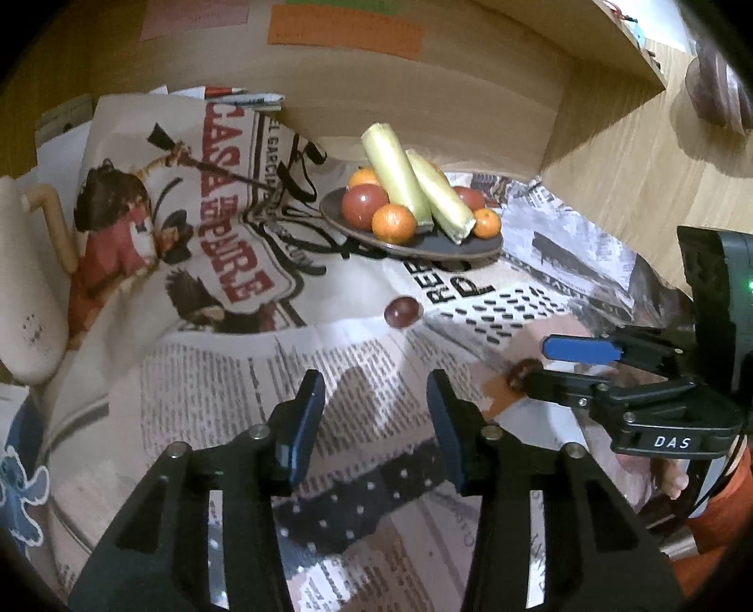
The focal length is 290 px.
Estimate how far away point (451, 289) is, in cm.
23.7
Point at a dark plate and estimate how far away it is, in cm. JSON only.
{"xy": [440, 243], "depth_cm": 27.7}
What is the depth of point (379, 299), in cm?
21.4
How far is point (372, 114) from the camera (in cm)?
34.3
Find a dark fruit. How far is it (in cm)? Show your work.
Position in the image: (404, 311)
Opposite edges: (387, 322), (417, 301)
Span in pixels = √((417 - 387)² + (322 - 301)²) = 37 px
Actual span ≈ 2.5 cm
Distance from the camera = focal length × actual span / span in pixels = 290 × 2.5 / 37 = 19.6 cm
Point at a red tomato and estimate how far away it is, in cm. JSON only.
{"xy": [471, 198], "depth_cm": 29.3}
